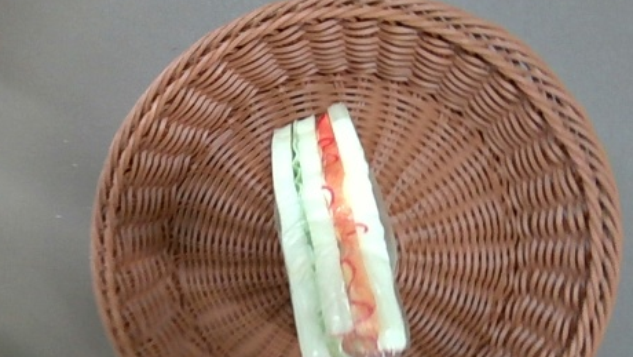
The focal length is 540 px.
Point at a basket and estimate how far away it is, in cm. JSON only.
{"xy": [176, 321], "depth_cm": 35.8}
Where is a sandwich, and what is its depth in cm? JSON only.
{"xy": [339, 246], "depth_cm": 25.3}
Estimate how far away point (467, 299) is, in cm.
33.3
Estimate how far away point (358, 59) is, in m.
0.307
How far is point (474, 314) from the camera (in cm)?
33.6
